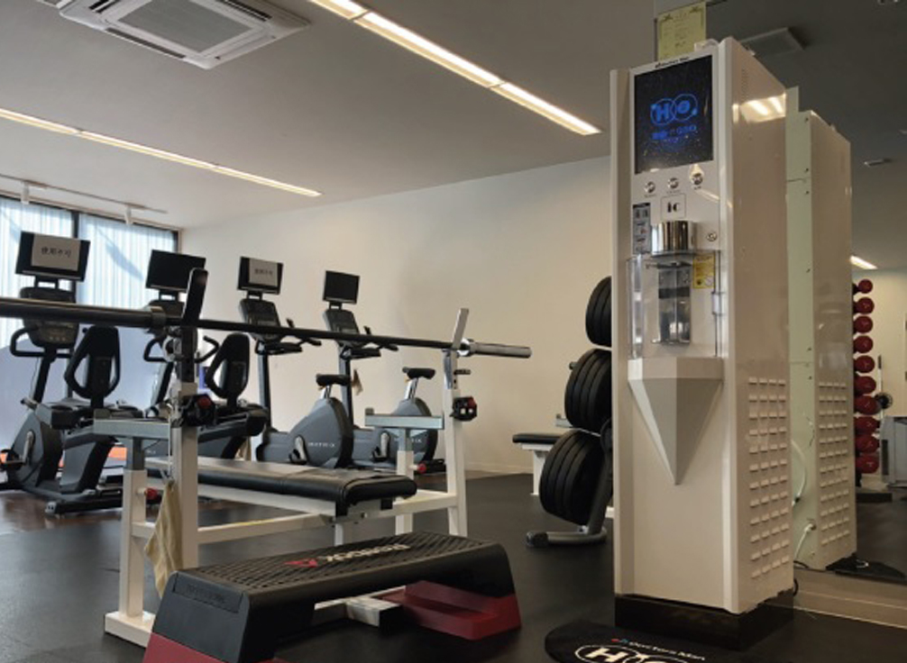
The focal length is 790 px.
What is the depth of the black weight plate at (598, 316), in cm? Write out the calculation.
Edges: (603, 277), (603, 347)
Real size ≈ 29.3 cm
Size in pixels = 347 − 277 = 70 px
Depth = focal length × real size / size in pixels = 790 × 29.3 / 70 = 330.7 cm
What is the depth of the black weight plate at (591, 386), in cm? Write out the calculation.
Edges: (592, 349), (592, 424)
Real size ≈ 32.8 cm
Size in pixels = 424 − 349 = 75 px
Depth = focal length × real size / size in pixels = 790 × 32.8 / 75 = 345.5 cm
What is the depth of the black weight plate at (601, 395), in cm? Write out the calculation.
Edges: (599, 349), (601, 431)
Real size ≈ 35.4 cm
Size in pixels = √((601 − 599)² + (431 − 349)²) = 82 px
Depth = focal length × real size / size in pixels = 790 × 35.4 / 82 = 341.0 cm
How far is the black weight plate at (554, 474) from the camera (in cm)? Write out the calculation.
Edges: (565, 433), (552, 515)
Real size ≈ 38.1 cm
Size in pixels = √((565 − 552)² + (515 − 433)²) = 83 px
Depth = focal length × real size / size in pixels = 790 × 38.1 / 83 = 362.6 cm
